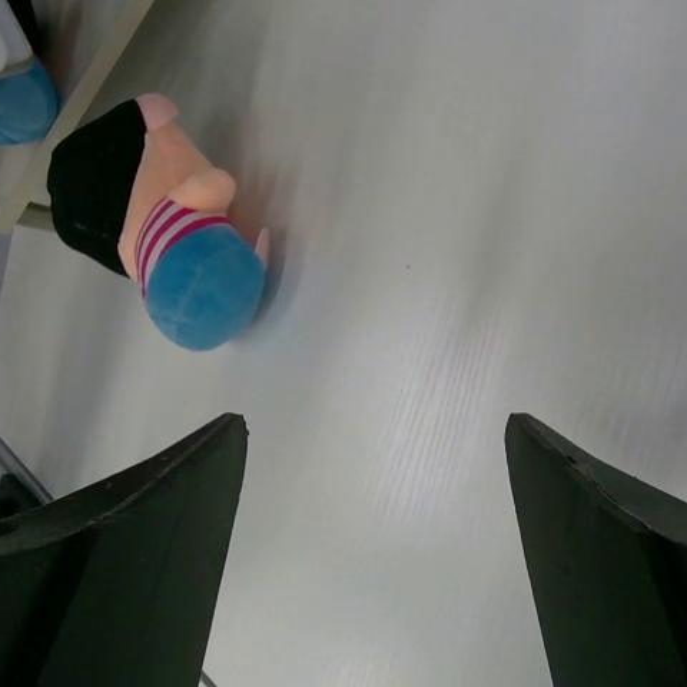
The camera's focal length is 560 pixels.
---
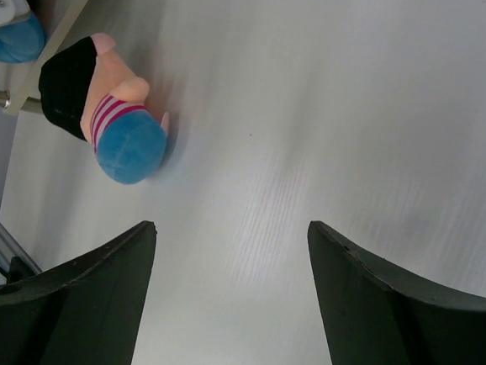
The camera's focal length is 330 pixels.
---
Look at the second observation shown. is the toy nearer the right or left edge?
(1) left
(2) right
1
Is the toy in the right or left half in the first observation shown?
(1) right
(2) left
2
